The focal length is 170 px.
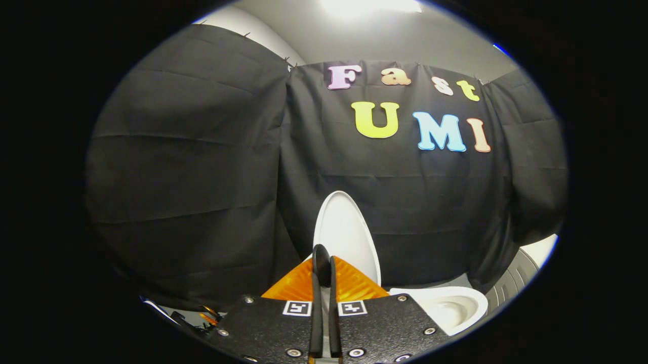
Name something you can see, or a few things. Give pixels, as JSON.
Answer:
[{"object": "bright ceiling light", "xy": [369, 5]}, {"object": "toilet lid", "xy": [344, 232]}, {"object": "toilet bowl", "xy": [450, 306]}]

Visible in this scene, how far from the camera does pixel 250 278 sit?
0.728 metres

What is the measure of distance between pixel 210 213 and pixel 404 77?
1.546 metres

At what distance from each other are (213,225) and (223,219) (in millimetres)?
61

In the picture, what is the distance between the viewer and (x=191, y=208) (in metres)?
0.512

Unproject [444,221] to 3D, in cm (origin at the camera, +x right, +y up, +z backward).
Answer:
(71.7, -23.9, -84.7)

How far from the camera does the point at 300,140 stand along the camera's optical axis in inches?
38.64

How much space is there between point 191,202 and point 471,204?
1548mm

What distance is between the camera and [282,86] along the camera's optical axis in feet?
3.098

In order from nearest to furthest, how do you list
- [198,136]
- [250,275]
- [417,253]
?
[198,136], [250,275], [417,253]

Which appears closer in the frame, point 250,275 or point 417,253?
point 250,275

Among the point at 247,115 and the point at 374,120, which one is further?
the point at 374,120

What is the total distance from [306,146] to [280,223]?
0.569 metres

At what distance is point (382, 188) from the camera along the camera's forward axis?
0.914 metres

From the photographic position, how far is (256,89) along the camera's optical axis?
75.8 centimetres

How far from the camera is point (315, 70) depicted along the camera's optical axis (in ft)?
3.175

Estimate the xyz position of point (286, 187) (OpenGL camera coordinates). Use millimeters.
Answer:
(-269, 9, -979)

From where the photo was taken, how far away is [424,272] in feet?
2.906
